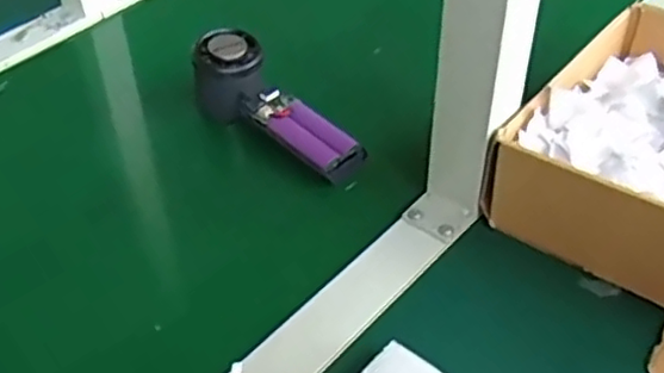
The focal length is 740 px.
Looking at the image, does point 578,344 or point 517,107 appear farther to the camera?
point 517,107

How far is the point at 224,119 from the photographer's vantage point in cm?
61.2

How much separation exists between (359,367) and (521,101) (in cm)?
20.0

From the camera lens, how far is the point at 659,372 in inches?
16.45

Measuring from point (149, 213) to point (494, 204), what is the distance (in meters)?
0.466

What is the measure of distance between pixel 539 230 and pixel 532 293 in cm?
4.3

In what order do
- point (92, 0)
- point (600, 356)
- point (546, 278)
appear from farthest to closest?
point (92, 0) > point (546, 278) > point (600, 356)

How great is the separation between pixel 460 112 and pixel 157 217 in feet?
1.582

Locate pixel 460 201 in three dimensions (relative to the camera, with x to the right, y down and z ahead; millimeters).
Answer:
(87, 11, 512)

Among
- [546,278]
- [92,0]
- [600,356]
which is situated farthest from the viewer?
[92,0]

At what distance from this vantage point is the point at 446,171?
504 mm

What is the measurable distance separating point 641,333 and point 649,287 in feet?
0.091

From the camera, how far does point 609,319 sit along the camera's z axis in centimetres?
44.5

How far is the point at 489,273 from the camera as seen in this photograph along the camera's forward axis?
473 mm

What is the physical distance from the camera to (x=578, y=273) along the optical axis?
0.474m

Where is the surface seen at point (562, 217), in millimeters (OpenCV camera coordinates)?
(140, 19, 460)

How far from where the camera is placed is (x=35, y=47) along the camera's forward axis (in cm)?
70.2

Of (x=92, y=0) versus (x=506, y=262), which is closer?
(x=506, y=262)

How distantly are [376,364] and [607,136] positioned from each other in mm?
197

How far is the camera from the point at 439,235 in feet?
1.631

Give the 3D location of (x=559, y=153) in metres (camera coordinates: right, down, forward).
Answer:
(0.139, -0.020, 0.464)

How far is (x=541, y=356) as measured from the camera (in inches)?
16.61

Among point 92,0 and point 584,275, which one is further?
point 92,0
